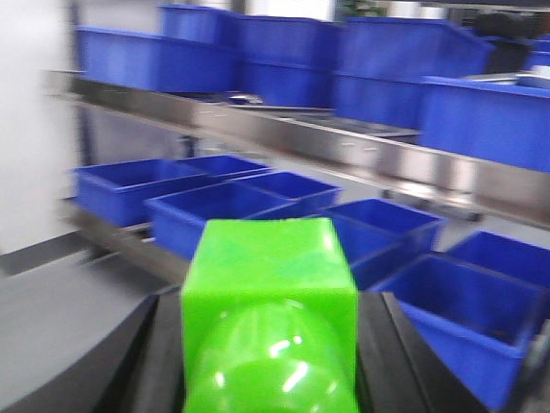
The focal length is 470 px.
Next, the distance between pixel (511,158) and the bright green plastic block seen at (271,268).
Estimated: 0.99 meters.
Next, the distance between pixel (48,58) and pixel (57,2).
Estimated: 0.22 meters.
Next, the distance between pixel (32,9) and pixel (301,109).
Estimated: 1.15 meters.
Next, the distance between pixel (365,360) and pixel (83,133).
Estimated: 2.22 meters.
